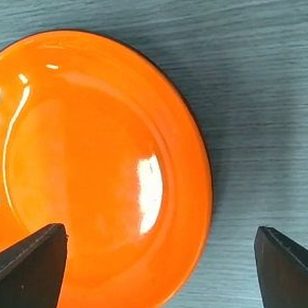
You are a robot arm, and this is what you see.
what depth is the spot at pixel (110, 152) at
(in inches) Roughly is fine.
Looks like 9 inches.
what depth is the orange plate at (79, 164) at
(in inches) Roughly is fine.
Looks like 9 inches.
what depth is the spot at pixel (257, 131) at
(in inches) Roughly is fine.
Looks like 8 inches.
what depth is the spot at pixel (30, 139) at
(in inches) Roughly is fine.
Looks like 9 inches.
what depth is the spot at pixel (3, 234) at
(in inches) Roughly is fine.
Looks like 10 inches.
